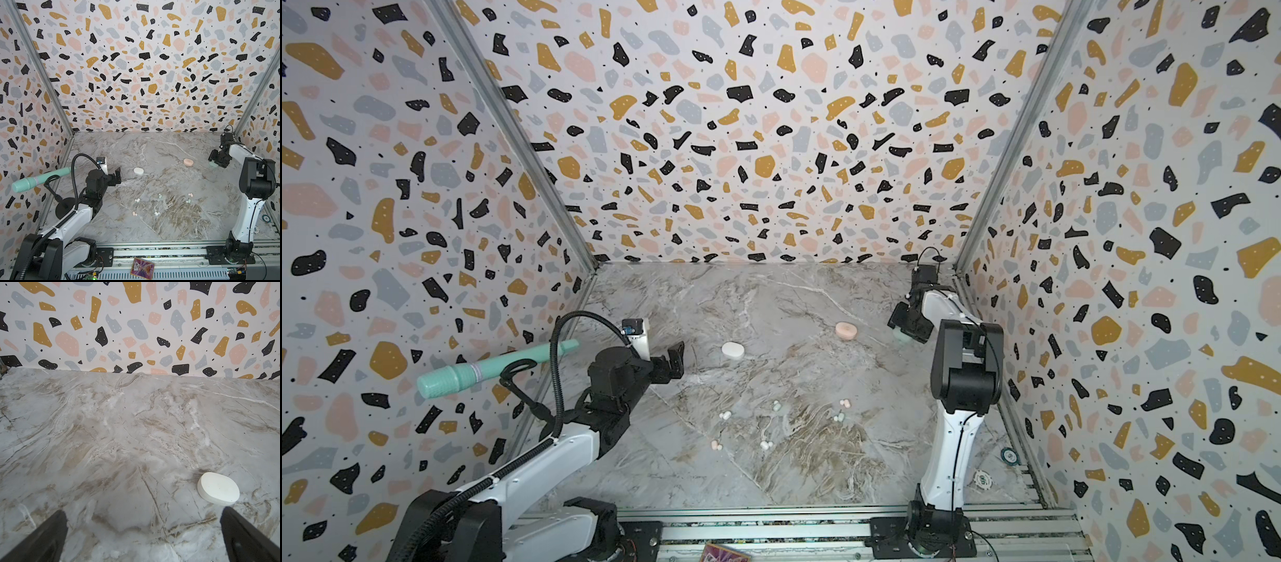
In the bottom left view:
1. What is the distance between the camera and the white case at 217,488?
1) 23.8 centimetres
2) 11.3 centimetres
1) 23.8 centimetres
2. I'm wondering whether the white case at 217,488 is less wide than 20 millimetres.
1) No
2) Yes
1) No
